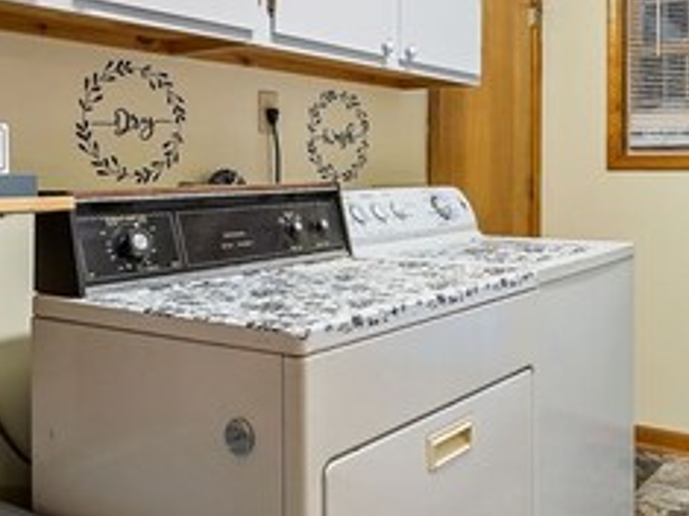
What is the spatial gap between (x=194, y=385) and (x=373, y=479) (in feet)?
1.00

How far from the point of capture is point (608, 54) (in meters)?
3.25

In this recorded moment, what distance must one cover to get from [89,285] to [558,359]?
1.04 meters

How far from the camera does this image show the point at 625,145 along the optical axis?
10.7 ft

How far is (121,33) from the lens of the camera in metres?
1.73

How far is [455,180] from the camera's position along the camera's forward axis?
3005mm

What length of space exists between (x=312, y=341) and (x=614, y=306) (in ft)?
4.20

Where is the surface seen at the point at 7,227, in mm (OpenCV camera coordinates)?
(-654, -77, 1742)

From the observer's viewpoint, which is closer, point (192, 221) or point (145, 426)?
point (145, 426)

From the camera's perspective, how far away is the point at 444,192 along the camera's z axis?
2.44 meters

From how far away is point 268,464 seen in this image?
121cm

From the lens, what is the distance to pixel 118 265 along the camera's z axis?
154 cm

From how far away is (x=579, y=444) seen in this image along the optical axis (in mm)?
2025

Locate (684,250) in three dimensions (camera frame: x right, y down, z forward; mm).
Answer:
(1396, -29, 3158)

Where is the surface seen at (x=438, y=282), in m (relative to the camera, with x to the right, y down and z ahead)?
(0.19, 0.04, 1.56)

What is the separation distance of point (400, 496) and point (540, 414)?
569 millimetres

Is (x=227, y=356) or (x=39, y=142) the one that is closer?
(x=227, y=356)

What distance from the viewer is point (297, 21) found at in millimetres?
1791

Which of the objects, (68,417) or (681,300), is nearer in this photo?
(68,417)

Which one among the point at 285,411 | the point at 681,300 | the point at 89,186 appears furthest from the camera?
the point at 681,300

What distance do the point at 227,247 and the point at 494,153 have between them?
5.69 ft

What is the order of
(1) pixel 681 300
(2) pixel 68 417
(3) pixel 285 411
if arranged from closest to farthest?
(3) pixel 285 411
(2) pixel 68 417
(1) pixel 681 300

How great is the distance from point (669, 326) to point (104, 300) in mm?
2511
